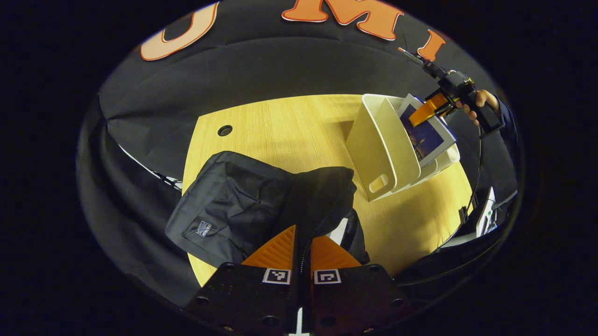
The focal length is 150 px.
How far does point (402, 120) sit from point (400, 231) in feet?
1.15

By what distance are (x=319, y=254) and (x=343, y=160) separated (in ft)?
1.20

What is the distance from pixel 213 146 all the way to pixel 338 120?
0.45 meters

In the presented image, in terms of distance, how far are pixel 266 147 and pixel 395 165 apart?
1.212 feet

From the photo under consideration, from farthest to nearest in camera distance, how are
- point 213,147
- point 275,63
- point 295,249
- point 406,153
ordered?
point 213,147
point 275,63
point 406,153
point 295,249

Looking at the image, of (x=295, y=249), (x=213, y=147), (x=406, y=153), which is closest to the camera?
(x=295, y=249)

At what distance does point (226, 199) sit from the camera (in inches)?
12.25

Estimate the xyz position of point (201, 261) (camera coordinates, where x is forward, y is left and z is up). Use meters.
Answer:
(0.288, 0.284, -0.298)

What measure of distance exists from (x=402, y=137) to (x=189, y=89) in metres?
0.67

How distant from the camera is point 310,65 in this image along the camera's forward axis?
37.4 cm

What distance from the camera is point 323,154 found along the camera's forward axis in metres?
0.43

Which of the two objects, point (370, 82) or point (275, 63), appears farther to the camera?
point (370, 82)

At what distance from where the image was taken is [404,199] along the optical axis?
367 millimetres

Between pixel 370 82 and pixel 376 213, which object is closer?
pixel 376 213

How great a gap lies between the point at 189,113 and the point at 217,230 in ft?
1.77

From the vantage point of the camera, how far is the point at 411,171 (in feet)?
0.87

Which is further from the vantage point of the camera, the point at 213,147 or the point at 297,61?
the point at 213,147

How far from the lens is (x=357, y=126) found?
0.35 metres

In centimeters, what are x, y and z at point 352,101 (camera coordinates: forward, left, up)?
(54.9, -23.4, 34.3)

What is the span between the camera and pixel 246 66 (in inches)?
13.14

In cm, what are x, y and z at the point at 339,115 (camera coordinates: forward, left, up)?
(50.8, -15.2, 23.8)

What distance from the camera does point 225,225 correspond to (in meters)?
0.28

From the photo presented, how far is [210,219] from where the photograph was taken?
0.28 m
